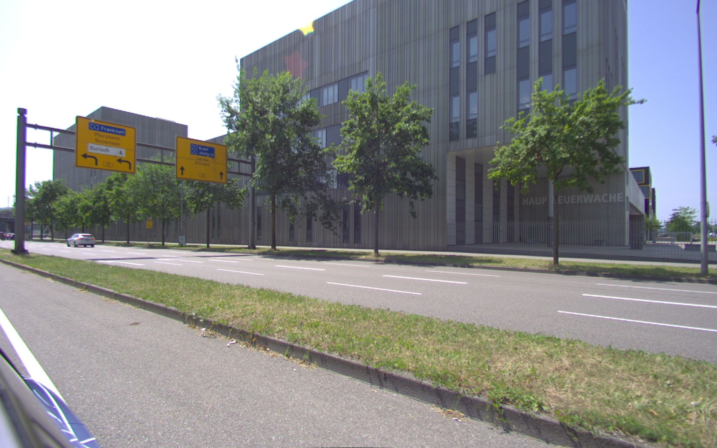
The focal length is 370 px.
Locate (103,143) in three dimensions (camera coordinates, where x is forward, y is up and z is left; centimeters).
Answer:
(2290, 476, 1535)

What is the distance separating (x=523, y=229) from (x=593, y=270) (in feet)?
90.2

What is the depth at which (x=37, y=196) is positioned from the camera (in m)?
79.9

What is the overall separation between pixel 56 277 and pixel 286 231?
27654 millimetres

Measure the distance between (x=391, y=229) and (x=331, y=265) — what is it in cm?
1253

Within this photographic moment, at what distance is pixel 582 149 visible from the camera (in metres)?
17.0

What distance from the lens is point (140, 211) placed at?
42868 mm

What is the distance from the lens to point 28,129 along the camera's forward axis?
2041 centimetres

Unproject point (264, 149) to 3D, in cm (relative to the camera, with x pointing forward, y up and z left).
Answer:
(2944, 559, 699)

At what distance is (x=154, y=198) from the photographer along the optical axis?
4031 centimetres

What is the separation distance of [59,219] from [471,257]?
246 ft

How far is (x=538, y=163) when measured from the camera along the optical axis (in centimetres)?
1599

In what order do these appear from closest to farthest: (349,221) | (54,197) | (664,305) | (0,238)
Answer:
(664,305), (349,221), (54,197), (0,238)

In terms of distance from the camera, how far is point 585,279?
1294 centimetres

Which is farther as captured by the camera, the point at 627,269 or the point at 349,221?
the point at 349,221

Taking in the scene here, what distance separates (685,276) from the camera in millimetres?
12791

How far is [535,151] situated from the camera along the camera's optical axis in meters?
17.4

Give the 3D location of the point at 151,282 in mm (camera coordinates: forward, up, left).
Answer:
(8985, -1395, 4869)

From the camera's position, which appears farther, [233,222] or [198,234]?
[198,234]

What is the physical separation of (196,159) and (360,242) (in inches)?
568

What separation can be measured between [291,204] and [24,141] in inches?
675

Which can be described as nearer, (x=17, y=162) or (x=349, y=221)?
(x=17, y=162)

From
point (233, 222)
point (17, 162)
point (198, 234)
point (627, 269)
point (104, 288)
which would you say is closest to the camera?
point (104, 288)
